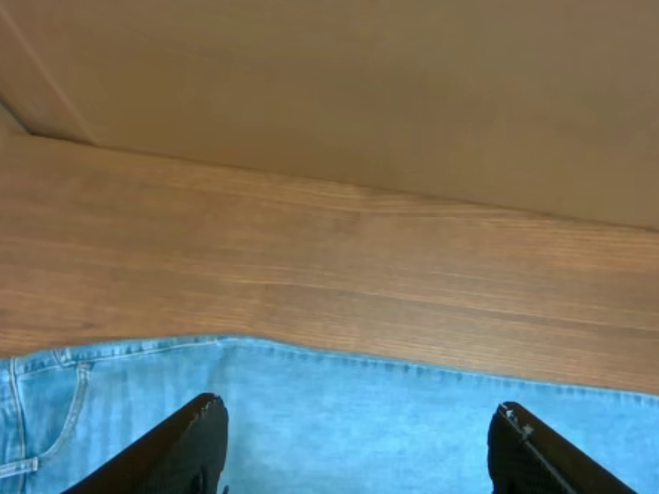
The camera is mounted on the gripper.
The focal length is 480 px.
- Let me know the depth of the spot at pixel [603, 88]. [centimetres] Roughly is fine. Just the number.
= 47
- If I'm looking through this camera, how far away is the spot at pixel [298, 75]? [centimetres] Roughly is fine. Just the number.
= 52
- Give me the range from the camera to the spot at pixel [23, 165]. [centimetres] Roughly is fine. Just the number.
= 69
- How far off is the spot at pixel [302, 354] from whoever took this picture? [centimetres] Roughly is fine. Just the number.
= 58
- Give the depth of the spot at pixel [625, 103] relative to the camera. [centimetres] Roughly is fine. Just the number.
= 48
